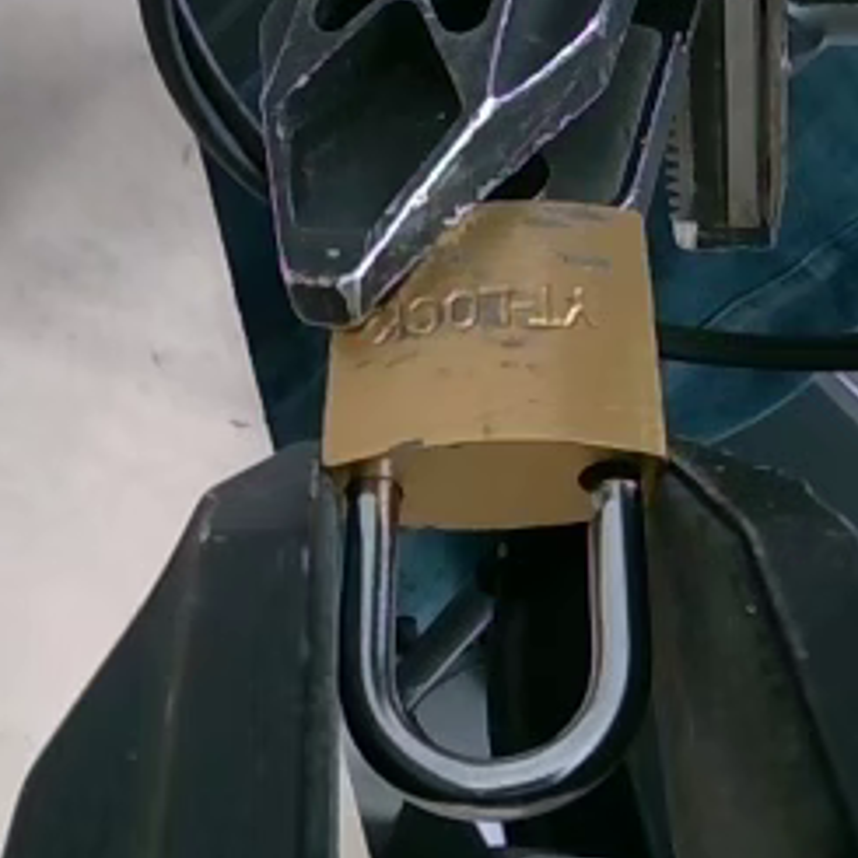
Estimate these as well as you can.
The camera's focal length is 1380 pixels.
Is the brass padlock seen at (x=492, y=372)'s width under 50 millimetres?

Yep.

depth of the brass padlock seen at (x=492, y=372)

97 millimetres or so.

